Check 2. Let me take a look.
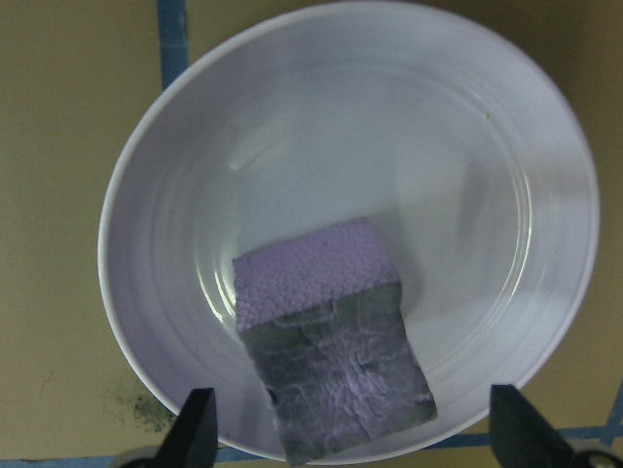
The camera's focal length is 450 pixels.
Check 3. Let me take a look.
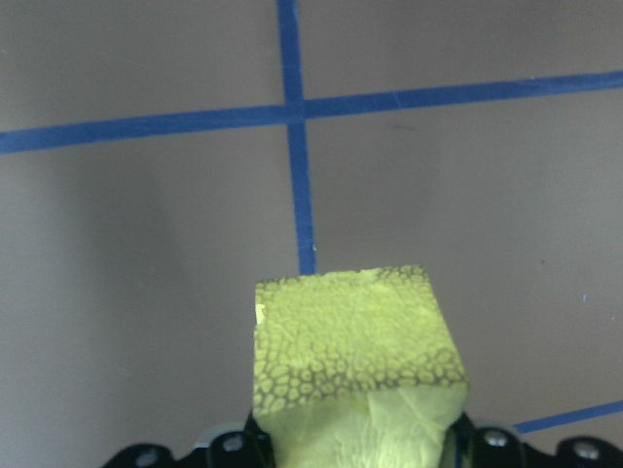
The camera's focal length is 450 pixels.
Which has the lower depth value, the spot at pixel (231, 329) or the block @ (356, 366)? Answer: the block @ (356, 366)
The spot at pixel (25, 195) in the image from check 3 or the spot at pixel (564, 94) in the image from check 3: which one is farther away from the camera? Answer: the spot at pixel (564, 94) in the image from check 3
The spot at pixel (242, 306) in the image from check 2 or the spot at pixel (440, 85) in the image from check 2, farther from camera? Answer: the spot at pixel (440, 85) in the image from check 2
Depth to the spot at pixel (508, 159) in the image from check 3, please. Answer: ~26.4 centimeters
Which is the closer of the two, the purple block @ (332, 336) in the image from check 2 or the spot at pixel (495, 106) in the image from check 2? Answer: the purple block @ (332, 336) in the image from check 2
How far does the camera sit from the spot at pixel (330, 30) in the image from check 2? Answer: ~15.2 centimeters
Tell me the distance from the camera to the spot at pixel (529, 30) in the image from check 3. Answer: ~24.4 centimeters
